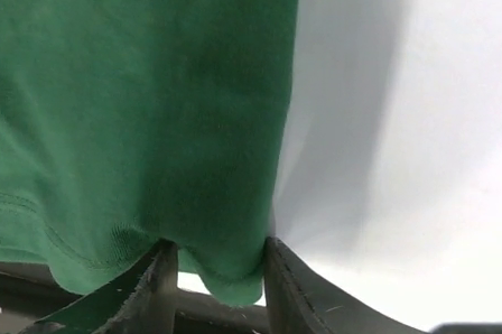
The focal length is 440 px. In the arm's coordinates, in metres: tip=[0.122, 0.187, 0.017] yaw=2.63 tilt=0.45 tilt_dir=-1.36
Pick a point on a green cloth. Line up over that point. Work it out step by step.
Green cloth: at (82, 82)
Spot straight below the gripper: (220, 247)
Gap right in the image ≈ -0.035 m
Gap up in the image ≈ 0.057 m
Image right, in the arm's axes = (cos(yaw), sin(yaw)) = (cos(2.63), sin(2.63)) = (-0.872, 0.490)
Image up, in the arm's axes = (-sin(yaw), cos(yaw)) = (-0.490, -0.872)
Move = gap right × image right + gap up × image up = -0.035 × (-0.872, 0.490) + 0.057 × (-0.490, -0.872) = (0.003, -0.067) m
Target = tip + move = (0.122, 0.187) + (0.003, -0.067) = (0.125, 0.120) m
Length of the move = √(0.003² + (-0.067)²) = 0.067 m
Lined up before moving (within 0.02 m)? 0.067 ≥ 0.02, so no
